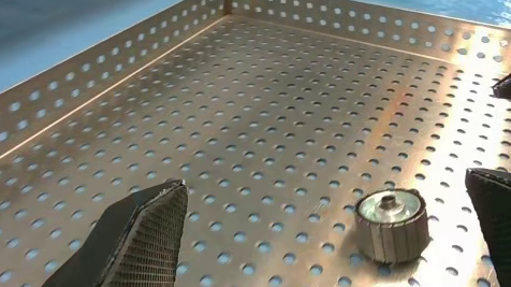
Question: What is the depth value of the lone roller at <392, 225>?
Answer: The camera is 0.20 m from the lone roller at <392, 225>.

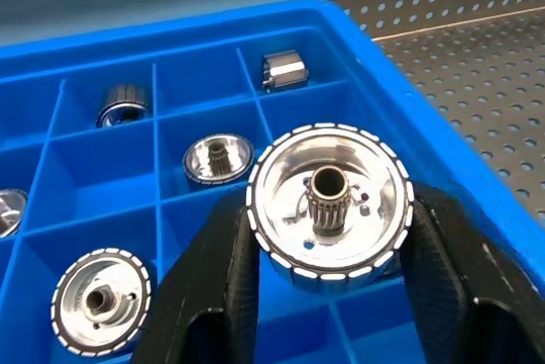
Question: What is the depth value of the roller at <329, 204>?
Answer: The camera is 0.09 m from the roller at <329, 204>.

